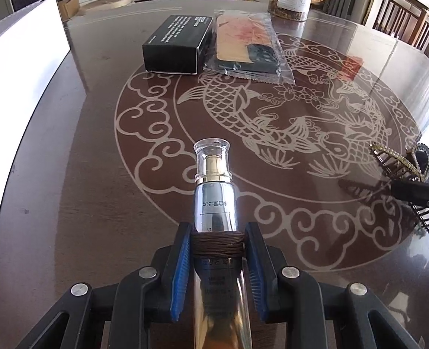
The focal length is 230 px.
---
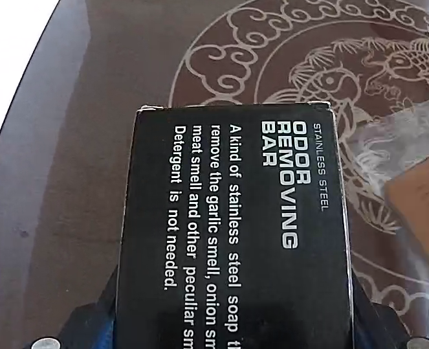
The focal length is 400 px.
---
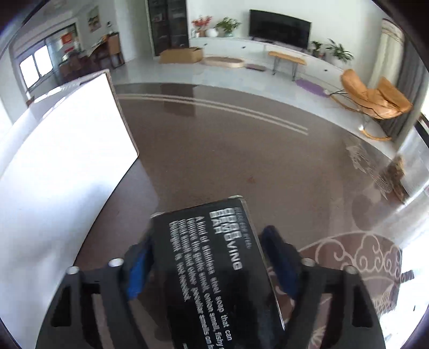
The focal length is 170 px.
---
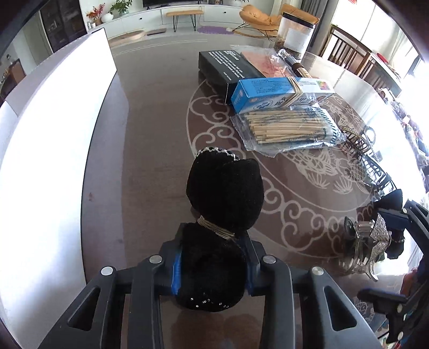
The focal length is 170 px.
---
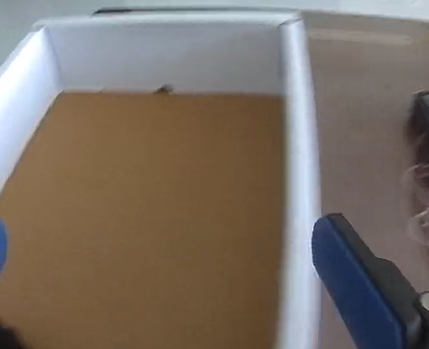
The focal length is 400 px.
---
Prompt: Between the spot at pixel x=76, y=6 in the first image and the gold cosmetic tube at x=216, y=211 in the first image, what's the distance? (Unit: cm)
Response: 293.2

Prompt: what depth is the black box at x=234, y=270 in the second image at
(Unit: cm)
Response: 9.3

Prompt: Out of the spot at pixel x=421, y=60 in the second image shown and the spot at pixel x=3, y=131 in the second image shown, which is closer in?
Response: spot at pixel x=3, y=131 in the second image shown

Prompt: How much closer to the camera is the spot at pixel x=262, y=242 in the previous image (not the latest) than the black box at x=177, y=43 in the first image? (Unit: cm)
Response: 6.9

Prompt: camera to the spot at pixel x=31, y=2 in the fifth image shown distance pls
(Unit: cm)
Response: 192.3

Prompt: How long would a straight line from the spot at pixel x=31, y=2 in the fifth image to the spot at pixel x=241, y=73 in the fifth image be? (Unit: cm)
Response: 201.1

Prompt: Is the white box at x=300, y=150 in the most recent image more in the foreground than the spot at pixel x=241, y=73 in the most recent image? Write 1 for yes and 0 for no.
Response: 1

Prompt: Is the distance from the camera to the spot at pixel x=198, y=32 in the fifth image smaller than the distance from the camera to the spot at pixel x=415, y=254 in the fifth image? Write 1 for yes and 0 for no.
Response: 0

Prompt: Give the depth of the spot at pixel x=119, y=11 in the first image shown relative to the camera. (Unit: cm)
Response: 35.6

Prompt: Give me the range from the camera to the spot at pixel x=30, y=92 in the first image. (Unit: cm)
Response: 17.9

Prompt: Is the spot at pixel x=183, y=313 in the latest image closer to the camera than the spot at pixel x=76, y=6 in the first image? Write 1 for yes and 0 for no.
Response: 1

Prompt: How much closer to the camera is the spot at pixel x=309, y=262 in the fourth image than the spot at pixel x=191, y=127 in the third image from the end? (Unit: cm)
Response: 9.0

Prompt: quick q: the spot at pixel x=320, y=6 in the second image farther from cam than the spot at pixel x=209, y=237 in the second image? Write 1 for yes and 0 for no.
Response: 1

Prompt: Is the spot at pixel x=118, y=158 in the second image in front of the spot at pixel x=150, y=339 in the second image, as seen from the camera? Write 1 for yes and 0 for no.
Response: 0

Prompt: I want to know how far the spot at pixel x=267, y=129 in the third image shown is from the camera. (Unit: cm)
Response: 20.7

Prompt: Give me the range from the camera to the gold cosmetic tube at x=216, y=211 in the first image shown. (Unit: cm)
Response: 11.2

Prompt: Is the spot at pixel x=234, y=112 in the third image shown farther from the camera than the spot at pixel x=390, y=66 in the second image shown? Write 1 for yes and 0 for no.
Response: 0

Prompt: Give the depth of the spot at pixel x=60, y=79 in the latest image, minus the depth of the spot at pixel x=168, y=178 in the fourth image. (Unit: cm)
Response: 30.8

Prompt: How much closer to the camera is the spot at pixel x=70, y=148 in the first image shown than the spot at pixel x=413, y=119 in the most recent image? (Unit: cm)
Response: 24.6

